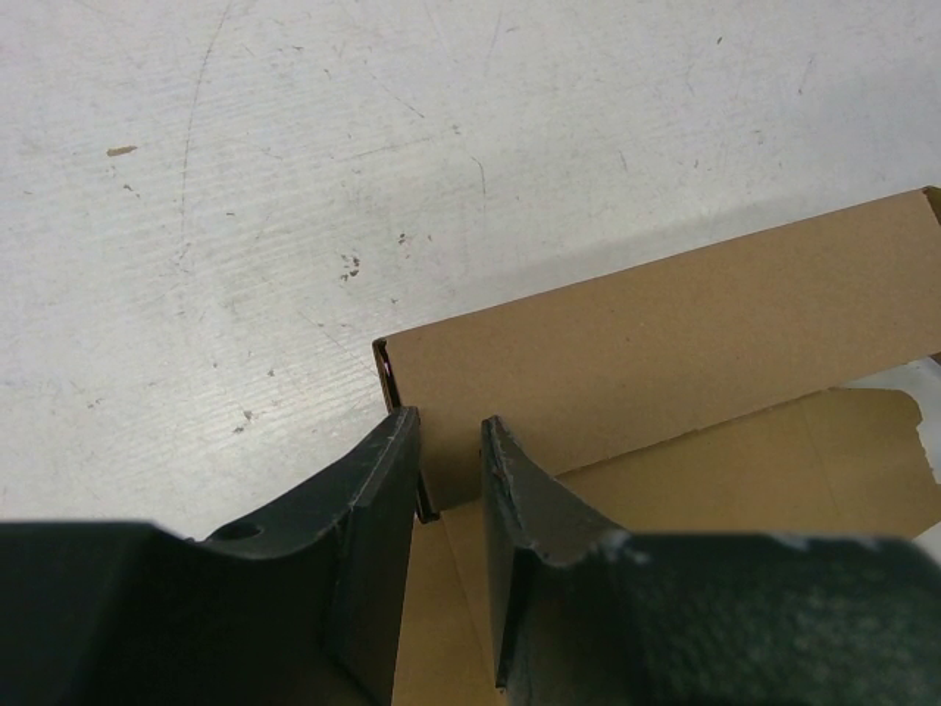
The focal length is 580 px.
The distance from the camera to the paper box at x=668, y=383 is 169 mm.
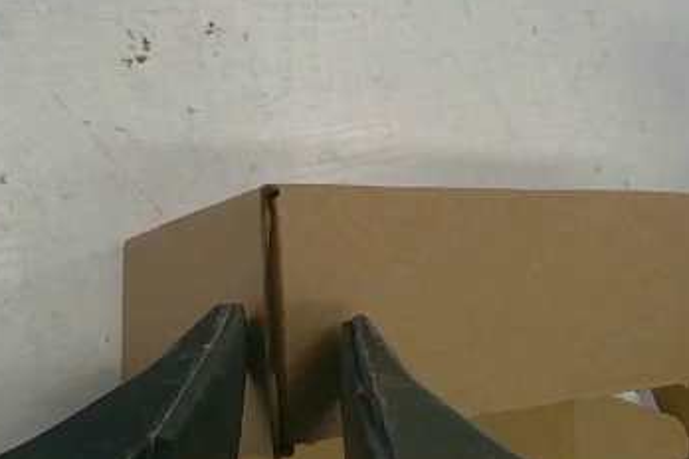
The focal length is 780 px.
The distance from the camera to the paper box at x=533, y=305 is 182 mm.
